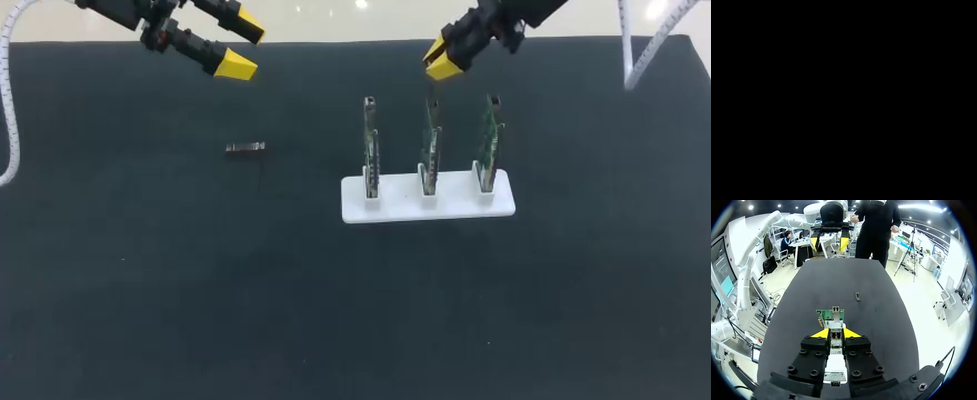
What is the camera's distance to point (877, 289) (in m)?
0.45

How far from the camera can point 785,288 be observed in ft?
5.43

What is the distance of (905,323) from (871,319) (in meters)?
0.17

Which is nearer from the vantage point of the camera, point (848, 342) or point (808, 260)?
point (848, 342)

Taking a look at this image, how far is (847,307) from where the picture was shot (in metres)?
0.38

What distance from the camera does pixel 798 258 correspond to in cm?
204.7

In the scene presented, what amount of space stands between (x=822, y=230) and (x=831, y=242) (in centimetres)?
221.4

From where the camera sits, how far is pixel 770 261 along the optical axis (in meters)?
2.17

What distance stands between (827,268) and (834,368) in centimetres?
58.7

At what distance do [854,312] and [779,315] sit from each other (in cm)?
35.6

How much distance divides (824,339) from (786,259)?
3714mm

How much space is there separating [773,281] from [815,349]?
8.667ft

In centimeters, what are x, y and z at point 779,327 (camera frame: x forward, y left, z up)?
(31.1, 26.3, -13.4)

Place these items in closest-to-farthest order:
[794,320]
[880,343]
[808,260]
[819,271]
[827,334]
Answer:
1. [827,334]
2. [880,343]
3. [794,320]
4. [819,271]
5. [808,260]

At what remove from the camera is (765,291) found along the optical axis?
5.407 feet

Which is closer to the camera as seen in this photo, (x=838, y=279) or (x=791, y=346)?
(x=791, y=346)

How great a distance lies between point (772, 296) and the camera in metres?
1.52

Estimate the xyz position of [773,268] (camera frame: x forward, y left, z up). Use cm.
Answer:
(237.1, 229.7, 101.6)

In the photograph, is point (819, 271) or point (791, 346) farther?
point (819, 271)

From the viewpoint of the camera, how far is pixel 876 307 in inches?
14.60

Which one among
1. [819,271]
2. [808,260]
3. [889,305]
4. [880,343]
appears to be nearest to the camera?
[880,343]

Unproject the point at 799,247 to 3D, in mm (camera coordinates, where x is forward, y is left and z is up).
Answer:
(1847, 1021, 1279)

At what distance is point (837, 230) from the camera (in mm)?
230
